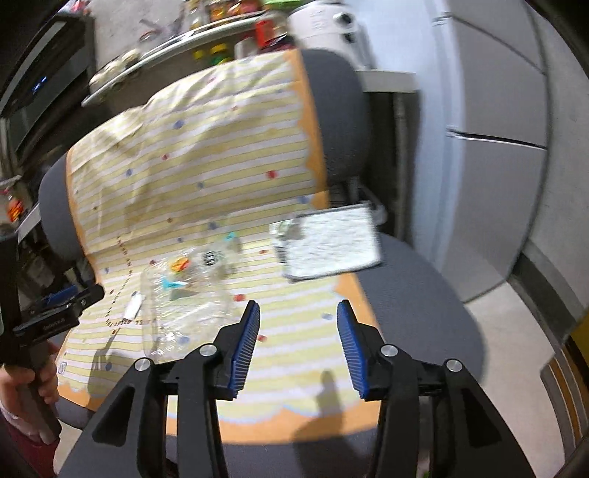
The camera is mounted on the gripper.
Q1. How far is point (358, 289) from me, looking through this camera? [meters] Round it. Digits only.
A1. 0.25

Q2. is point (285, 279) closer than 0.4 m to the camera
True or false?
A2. True.

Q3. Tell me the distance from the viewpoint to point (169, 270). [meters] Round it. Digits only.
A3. 0.37

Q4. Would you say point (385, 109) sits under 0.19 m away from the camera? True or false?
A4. False.

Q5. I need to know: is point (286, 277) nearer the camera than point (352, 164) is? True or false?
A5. True.

